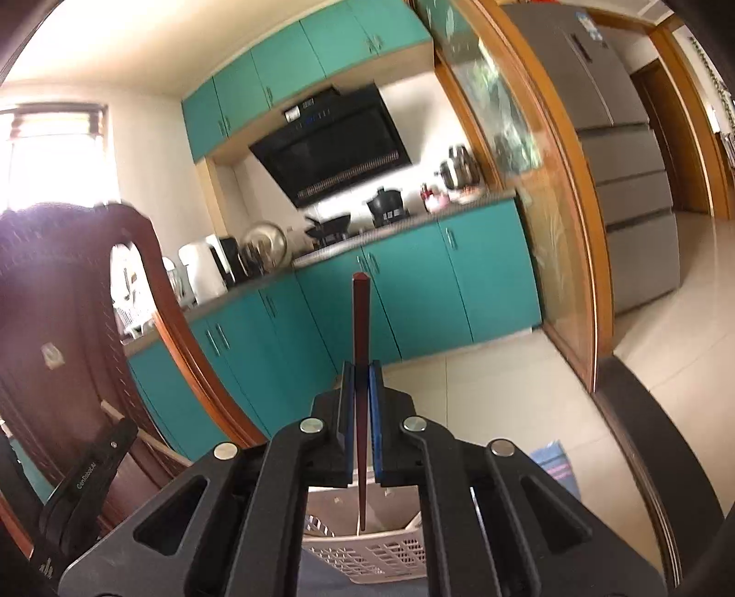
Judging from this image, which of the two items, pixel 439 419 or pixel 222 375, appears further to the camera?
pixel 439 419

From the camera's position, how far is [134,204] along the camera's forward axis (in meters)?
1.102

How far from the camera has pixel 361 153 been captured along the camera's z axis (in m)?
1.657

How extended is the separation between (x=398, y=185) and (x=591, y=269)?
54.75 inches

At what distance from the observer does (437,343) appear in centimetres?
155.4

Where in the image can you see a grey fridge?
[620,138]

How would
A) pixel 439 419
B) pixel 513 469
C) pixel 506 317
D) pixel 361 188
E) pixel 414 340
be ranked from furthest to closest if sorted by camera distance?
pixel 361 188, pixel 414 340, pixel 506 317, pixel 439 419, pixel 513 469

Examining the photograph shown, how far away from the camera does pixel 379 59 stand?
4.035 feet

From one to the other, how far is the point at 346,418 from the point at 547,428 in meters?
1.057

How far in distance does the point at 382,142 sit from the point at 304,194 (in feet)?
2.135

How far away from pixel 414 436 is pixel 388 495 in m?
0.228

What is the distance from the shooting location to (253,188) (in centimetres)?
201.5

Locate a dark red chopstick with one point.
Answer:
(359, 317)

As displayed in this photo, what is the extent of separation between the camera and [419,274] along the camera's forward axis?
145.8 centimetres

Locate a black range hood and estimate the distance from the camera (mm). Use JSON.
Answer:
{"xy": [331, 147], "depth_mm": 1627}

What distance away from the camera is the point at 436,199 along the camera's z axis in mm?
1463

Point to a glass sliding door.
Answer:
[528, 184]

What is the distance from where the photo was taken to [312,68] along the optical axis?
1280 mm

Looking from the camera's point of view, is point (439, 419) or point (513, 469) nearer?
point (513, 469)

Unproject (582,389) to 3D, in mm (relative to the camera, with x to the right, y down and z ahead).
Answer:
(886, 369, 847)

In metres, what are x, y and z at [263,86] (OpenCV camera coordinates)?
(-0.645, -1.363, 1.361)
